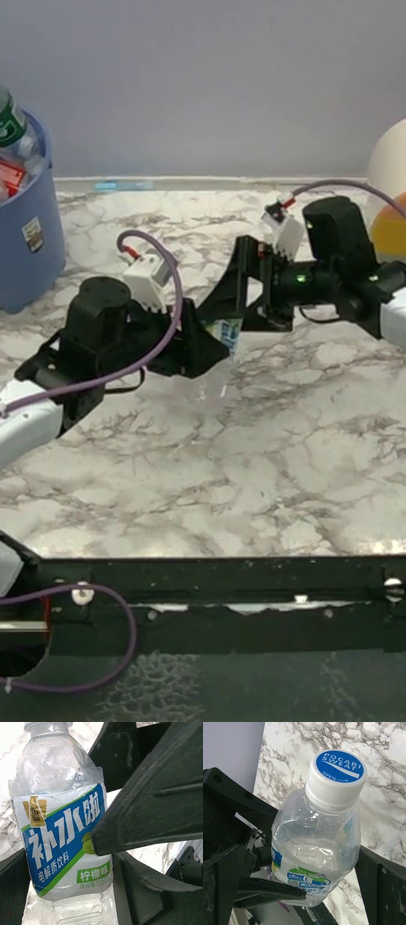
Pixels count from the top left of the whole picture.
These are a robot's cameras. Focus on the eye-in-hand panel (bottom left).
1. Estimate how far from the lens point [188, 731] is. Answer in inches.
Around 2.8 in.
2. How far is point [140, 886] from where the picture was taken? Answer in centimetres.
Maybe 7.8 cm.
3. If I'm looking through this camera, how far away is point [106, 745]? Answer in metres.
0.161 m.
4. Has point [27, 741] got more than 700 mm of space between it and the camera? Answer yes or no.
No.
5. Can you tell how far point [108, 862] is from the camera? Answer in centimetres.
Around 12.0 cm.
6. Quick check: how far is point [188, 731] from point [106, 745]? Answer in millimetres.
Estimated: 100 mm.
